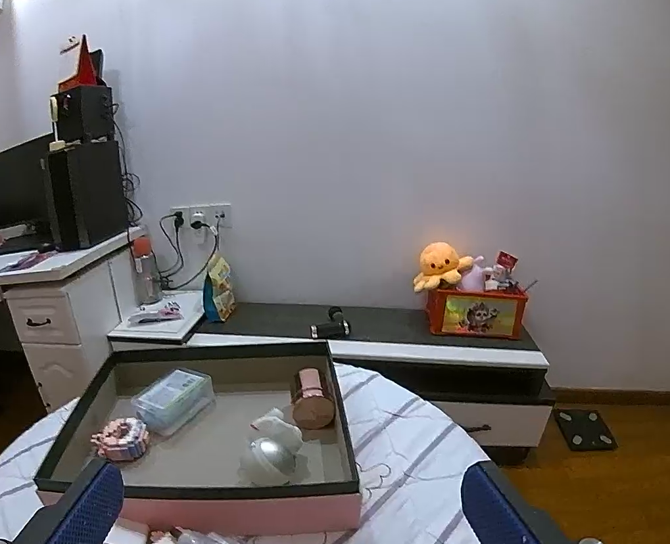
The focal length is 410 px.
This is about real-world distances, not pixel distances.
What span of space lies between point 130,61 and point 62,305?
0.99 meters

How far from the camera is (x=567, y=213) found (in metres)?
1.37

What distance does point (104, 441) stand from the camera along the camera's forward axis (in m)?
0.33

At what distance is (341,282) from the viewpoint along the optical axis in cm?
151.5

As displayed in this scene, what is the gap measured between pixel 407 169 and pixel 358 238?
31.0 centimetres

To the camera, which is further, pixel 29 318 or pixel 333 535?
pixel 29 318

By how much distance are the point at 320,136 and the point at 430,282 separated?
0.62 m

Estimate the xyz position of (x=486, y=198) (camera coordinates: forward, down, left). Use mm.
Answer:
(1385, -280, -547)

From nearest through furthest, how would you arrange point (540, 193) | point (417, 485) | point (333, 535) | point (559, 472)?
point (333, 535), point (417, 485), point (559, 472), point (540, 193)

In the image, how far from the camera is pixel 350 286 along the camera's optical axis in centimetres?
151.6

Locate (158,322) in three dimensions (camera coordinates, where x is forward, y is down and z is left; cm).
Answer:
(129.2, 16.1, 60.2)

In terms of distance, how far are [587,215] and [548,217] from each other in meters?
0.18

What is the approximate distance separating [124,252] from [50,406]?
647 mm

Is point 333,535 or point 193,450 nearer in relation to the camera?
point 333,535

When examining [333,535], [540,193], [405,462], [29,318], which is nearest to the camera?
[333,535]

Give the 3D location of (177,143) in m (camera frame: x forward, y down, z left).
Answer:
(1.400, -0.506, 0.569)

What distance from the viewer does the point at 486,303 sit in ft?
4.17

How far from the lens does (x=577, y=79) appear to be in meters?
1.21

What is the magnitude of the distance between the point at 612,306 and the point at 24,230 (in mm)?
2609

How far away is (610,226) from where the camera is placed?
4.445 feet

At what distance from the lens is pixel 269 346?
0.48 m

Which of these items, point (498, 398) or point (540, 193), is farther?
point (540, 193)

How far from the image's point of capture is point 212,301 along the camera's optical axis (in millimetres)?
1363
